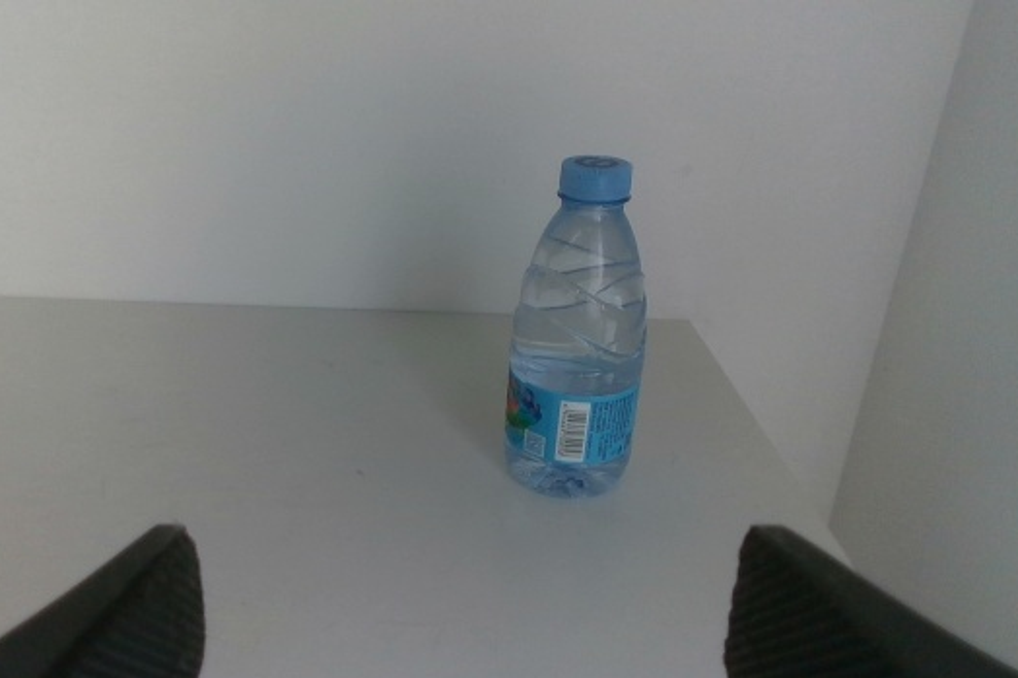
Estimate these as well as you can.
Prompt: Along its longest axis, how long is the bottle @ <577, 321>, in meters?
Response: 0.168

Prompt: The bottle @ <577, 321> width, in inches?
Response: 2.5

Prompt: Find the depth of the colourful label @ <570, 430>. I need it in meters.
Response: 0.426

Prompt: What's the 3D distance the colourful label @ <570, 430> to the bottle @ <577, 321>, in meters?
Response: 0.055

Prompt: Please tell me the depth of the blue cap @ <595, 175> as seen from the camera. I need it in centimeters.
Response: 38.4

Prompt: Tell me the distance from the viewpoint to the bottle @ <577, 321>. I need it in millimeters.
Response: 407

